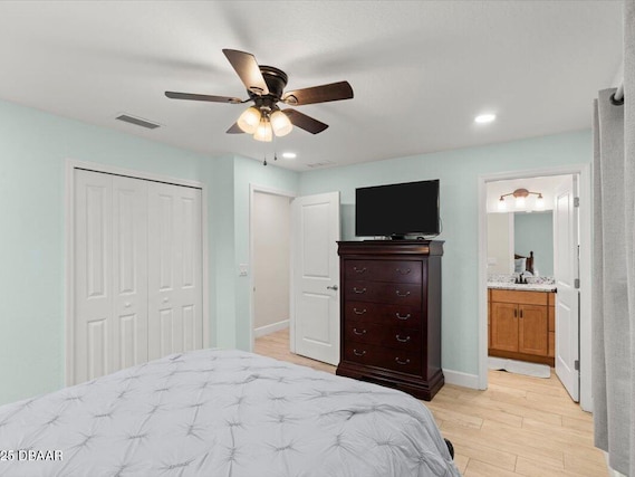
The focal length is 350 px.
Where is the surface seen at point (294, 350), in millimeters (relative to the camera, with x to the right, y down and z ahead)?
(-311, 1517, 4705)

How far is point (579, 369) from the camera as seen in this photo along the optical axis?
3078mm

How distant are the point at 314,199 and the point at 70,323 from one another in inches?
109

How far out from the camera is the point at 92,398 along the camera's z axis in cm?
165

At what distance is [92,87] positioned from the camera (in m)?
2.32

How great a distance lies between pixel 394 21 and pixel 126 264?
2.99 metres

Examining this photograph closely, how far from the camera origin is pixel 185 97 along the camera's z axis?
6.11 feet

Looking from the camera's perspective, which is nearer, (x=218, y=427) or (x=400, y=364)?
(x=218, y=427)

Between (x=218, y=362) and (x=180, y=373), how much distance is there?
0.79ft

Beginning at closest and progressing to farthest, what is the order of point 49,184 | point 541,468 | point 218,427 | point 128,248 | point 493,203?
point 218,427
point 541,468
point 49,184
point 128,248
point 493,203

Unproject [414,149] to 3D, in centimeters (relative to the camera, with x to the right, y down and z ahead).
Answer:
(105, -96, 367)

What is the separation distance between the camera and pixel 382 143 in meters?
3.48

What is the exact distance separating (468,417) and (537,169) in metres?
2.35

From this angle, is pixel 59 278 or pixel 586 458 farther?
pixel 59 278

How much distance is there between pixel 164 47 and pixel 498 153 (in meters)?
3.07

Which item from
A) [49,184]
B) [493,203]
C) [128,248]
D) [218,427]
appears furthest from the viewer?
[493,203]

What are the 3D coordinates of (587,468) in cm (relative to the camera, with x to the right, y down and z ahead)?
(179, 152, 222)

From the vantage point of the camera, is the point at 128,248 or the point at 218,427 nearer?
the point at 218,427

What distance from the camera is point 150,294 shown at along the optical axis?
11.3 feet

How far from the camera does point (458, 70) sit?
2.03 metres

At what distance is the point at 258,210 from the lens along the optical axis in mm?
5863

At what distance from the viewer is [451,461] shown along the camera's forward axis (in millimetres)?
1560

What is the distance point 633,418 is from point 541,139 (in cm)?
325
